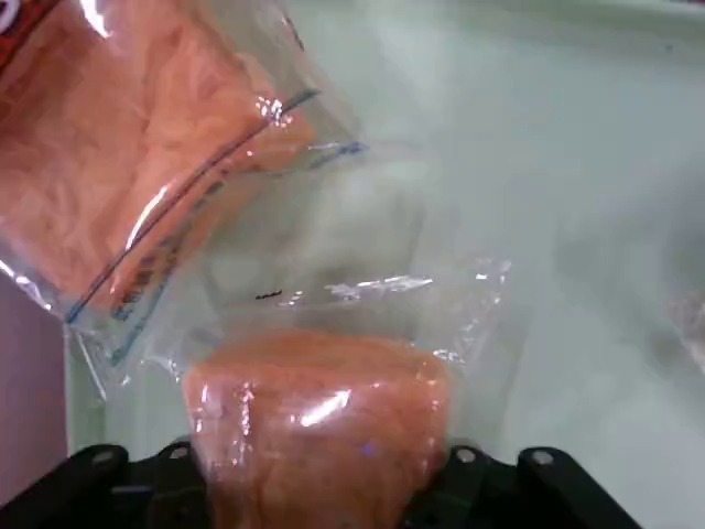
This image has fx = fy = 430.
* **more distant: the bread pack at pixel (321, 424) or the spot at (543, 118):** The spot at (543, 118)
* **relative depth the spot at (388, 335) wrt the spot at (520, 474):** 59 mm
